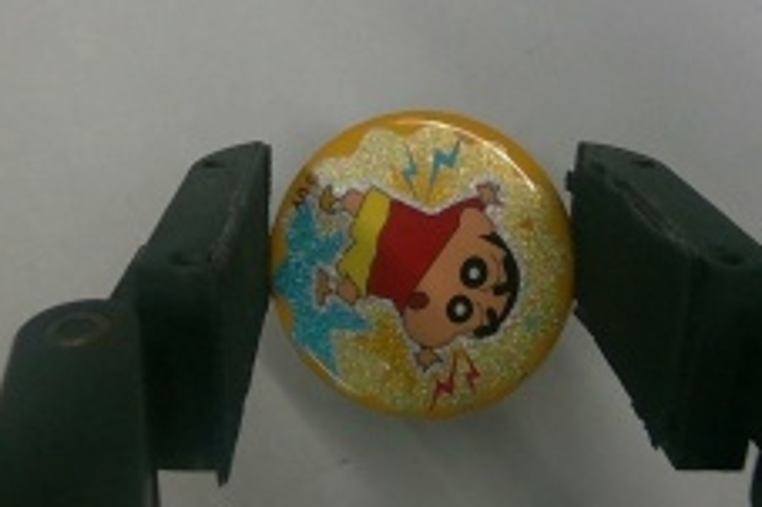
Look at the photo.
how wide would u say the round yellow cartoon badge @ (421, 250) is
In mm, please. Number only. 36
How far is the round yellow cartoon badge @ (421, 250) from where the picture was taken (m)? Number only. 0.088
